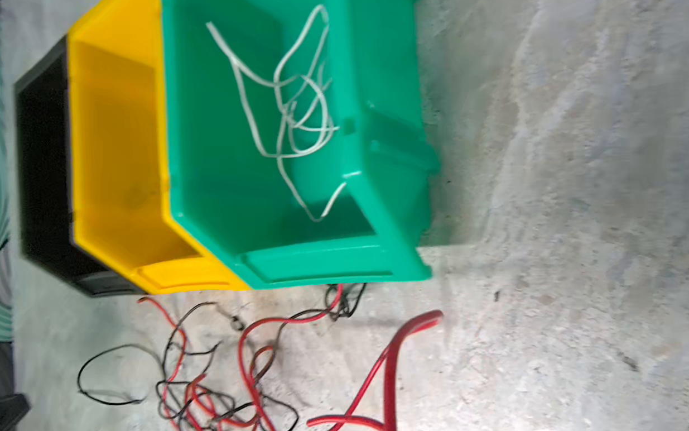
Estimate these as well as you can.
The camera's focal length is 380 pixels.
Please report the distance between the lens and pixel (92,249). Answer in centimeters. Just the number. 28.4
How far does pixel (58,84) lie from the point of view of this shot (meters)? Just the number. 0.358
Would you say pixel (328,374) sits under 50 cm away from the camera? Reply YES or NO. YES
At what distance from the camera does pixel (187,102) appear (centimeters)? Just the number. 21.2
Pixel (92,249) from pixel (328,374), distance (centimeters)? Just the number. 18.3
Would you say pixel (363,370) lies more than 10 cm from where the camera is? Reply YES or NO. YES
